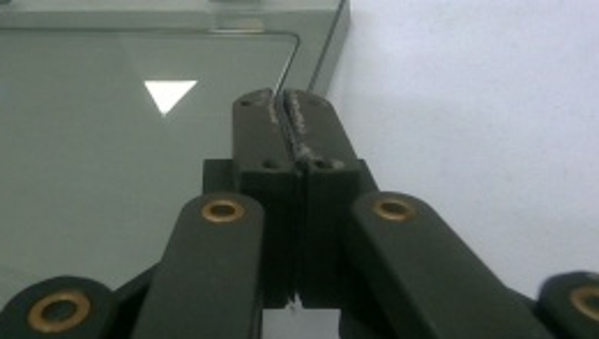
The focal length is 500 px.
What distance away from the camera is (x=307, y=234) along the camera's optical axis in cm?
8.3

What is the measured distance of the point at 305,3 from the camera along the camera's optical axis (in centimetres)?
16.7

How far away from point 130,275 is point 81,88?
85mm

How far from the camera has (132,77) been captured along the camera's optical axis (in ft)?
0.553

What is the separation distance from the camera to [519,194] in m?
0.124

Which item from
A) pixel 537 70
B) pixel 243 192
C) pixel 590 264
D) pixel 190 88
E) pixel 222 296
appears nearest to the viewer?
pixel 222 296

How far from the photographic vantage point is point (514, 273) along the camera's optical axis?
0.116 meters

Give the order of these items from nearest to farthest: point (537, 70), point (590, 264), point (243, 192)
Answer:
point (243, 192), point (590, 264), point (537, 70)

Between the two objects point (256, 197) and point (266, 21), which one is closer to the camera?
point (256, 197)

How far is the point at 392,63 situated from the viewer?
15.0 centimetres

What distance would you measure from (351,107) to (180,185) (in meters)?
0.053

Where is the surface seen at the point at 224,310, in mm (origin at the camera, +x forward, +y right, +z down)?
(56, -8, 16)

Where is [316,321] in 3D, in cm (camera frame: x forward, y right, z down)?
(12.0, 0.4, 3.5)

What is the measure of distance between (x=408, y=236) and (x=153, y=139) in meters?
0.103

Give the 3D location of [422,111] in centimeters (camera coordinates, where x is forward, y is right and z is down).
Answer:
(14.0, 3.3, -1.6)

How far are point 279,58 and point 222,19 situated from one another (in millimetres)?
31

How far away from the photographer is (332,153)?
0.088 meters

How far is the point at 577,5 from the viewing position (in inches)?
5.69

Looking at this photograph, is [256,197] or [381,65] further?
[381,65]

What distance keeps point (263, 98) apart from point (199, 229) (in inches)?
1.92

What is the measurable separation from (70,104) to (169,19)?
0.156 feet

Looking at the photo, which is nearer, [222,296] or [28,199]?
[222,296]

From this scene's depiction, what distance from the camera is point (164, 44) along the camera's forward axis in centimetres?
17.3
